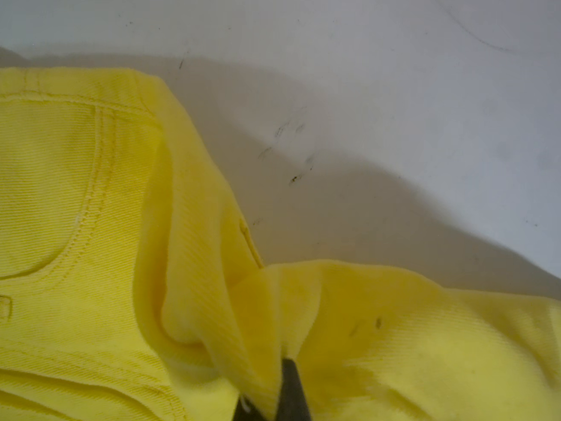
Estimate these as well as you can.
> Camera-to-pixel (315,189) range in cm?
17.9 cm
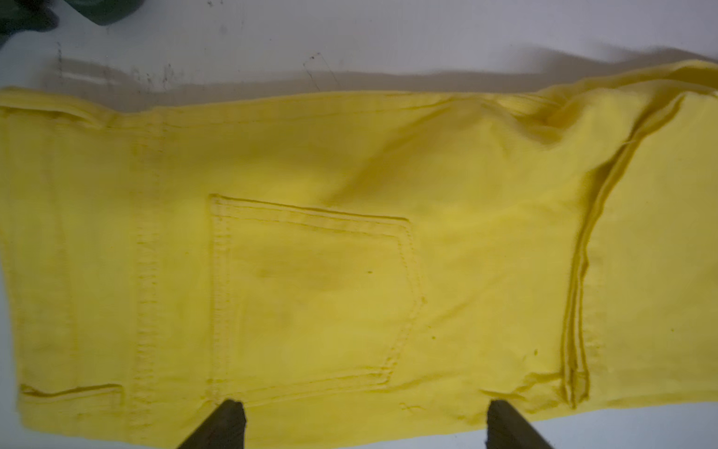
> Camera-to-pixel (324,122) range in cm?
18.2 cm
